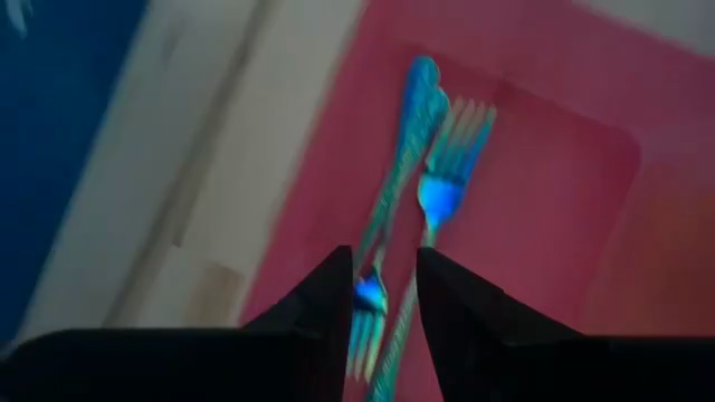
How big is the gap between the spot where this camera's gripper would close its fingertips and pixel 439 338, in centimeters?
2.8

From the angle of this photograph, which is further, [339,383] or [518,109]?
[518,109]

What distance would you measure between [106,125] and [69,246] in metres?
0.074

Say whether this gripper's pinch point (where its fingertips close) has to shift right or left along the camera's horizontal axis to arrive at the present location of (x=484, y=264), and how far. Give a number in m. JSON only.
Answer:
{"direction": "right", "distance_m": 0.064}

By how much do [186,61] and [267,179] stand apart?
84mm

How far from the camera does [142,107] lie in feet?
0.687

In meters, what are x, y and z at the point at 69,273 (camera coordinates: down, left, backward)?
(0.040, 0.169, -0.209)

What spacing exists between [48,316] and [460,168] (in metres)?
0.256

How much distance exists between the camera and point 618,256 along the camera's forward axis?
218 mm

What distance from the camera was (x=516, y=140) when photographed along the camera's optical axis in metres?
0.215

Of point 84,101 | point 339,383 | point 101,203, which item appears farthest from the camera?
point 101,203

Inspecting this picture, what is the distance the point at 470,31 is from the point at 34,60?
21.8 centimetres

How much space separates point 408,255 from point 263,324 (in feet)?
0.524

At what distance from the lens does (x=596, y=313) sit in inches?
8.59

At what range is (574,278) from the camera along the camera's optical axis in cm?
21.8

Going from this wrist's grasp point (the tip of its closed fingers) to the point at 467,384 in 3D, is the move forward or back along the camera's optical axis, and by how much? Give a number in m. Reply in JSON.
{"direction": "back", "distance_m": 0.037}

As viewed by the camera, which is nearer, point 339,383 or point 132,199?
point 339,383

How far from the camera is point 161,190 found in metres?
0.210

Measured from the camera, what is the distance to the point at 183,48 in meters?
0.210

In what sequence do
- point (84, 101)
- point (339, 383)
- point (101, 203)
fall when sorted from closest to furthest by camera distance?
point (339, 383), point (84, 101), point (101, 203)

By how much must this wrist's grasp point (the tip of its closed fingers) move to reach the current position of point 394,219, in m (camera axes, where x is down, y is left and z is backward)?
(-0.010, -0.011, -0.104)

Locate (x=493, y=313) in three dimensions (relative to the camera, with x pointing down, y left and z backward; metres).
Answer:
(0.020, -0.025, -0.067)

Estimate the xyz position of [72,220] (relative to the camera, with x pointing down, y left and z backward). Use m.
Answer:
(0.010, 0.168, -0.208)

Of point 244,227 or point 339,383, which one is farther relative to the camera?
point 244,227

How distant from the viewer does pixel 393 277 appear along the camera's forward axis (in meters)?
0.214

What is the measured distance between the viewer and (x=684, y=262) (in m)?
0.219

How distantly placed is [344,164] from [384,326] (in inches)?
3.87
